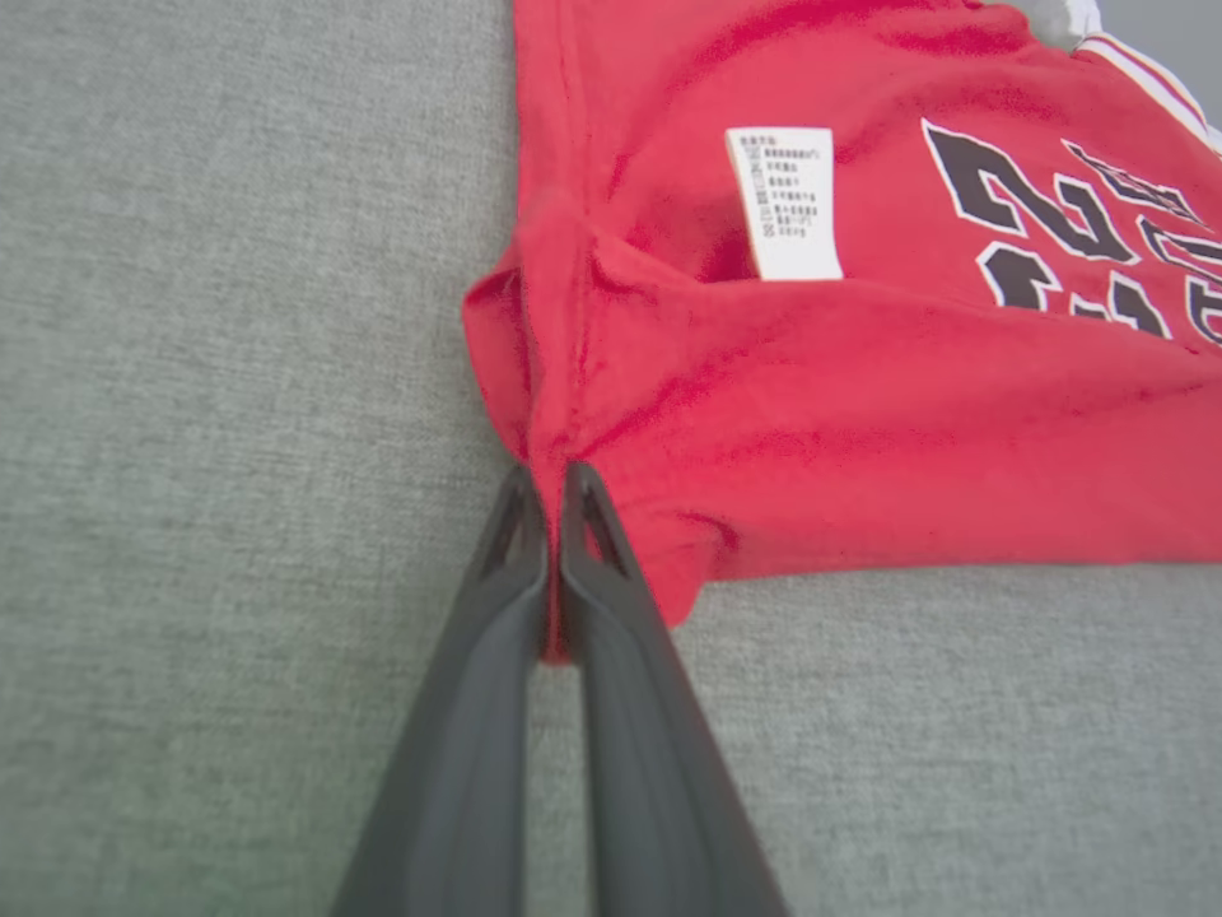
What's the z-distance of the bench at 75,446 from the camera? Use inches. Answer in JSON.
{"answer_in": 3.9}
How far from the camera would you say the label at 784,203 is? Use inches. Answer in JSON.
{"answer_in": 5.5}
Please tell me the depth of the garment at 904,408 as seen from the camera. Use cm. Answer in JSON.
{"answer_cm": 14.4}
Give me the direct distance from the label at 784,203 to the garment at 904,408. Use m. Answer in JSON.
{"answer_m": 0.054}
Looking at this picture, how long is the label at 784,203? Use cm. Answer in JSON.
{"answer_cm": 3.5}
